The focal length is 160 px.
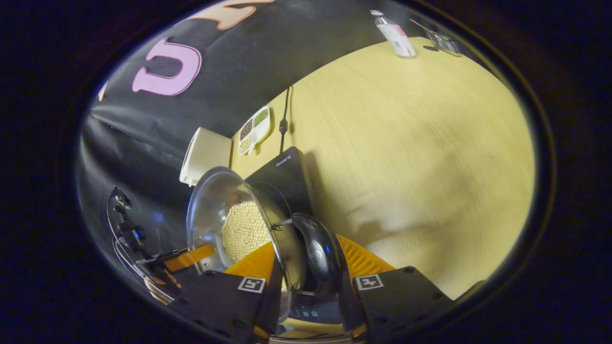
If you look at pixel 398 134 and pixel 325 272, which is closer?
pixel 325 272

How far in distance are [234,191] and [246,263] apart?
16.7 centimetres

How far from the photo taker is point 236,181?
0.221 metres

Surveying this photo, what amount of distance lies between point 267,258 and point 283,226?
0.039 metres

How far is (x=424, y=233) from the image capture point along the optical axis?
14.2 centimetres

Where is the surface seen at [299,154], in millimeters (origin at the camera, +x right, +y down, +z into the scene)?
(-12, -39, 248)

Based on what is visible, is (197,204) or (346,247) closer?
(346,247)

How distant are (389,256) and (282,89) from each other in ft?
1.923

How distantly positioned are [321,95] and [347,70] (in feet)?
0.403

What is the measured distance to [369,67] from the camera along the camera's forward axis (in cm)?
27.4

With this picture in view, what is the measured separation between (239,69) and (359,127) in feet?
1.383

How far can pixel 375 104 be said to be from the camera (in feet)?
0.793

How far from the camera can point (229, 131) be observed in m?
0.567

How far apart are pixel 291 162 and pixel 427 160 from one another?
212 millimetres

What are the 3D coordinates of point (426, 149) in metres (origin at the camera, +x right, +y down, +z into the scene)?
(0.174, -0.043, 0.170)

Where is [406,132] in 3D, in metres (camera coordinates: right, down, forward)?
(0.157, -0.077, 0.196)

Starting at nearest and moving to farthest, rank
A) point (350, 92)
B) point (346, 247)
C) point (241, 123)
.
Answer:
1. point (346, 247)
2. point (350, 92)
3. point (241, 123)

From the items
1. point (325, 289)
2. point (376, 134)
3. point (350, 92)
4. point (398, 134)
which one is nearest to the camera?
point (325, 289)

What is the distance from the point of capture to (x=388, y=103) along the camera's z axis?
0.226 meters

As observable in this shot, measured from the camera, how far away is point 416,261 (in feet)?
0.438

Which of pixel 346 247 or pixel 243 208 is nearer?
pixel 346 247

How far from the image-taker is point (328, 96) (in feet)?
1.059

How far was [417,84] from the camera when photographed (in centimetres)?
19.2
